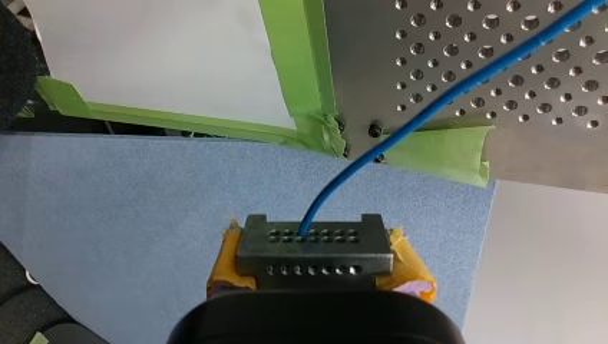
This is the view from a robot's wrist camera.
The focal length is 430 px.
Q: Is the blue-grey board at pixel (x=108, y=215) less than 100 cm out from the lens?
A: yes
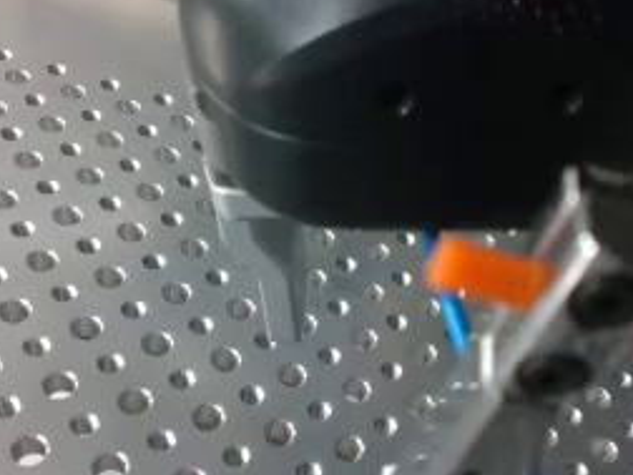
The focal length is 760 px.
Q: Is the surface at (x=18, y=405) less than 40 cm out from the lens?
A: yes
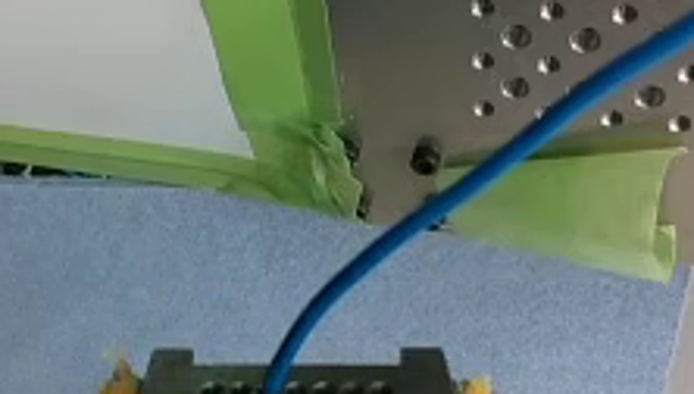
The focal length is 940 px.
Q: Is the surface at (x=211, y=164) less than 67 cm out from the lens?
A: yes
